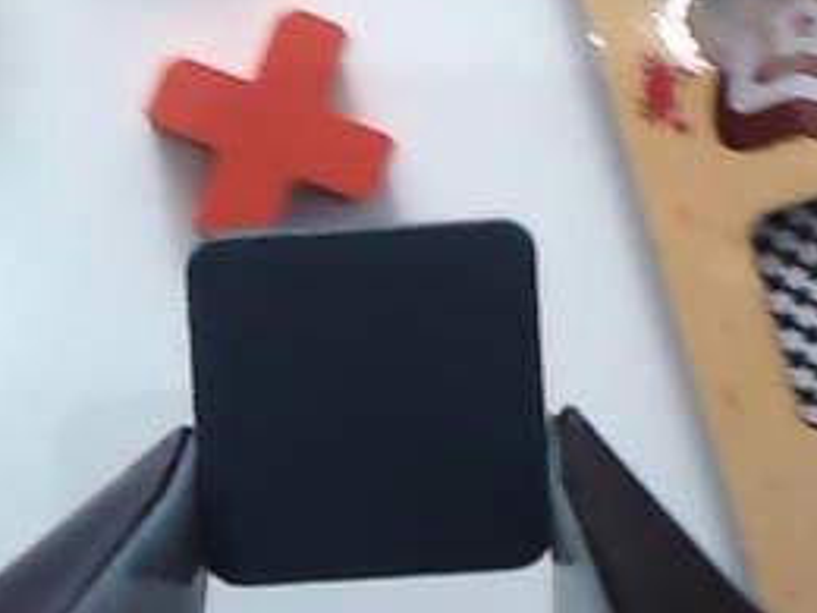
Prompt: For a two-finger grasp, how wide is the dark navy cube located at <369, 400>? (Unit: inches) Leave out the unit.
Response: 1.1

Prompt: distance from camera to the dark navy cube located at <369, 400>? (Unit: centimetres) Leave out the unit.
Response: 11.4

